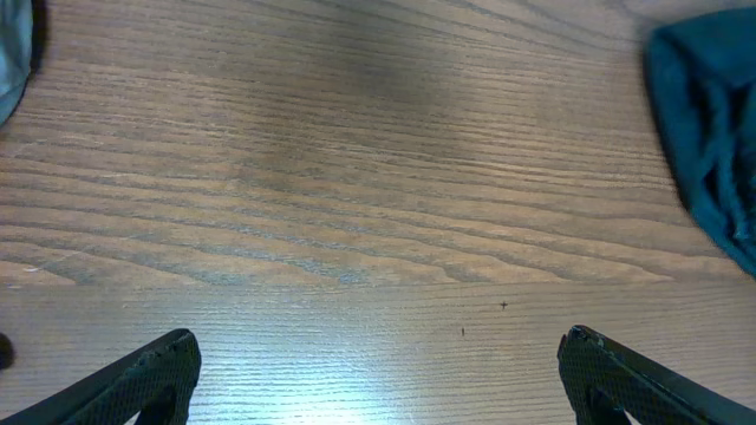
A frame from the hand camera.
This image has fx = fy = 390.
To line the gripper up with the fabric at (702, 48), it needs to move 0.282 m right.
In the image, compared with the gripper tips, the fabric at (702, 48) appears higher.
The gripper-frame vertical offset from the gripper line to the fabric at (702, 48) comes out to 0.055 m up.
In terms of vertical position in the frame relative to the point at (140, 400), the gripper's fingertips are further up.
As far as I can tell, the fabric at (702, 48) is 0.334 m from the camera.
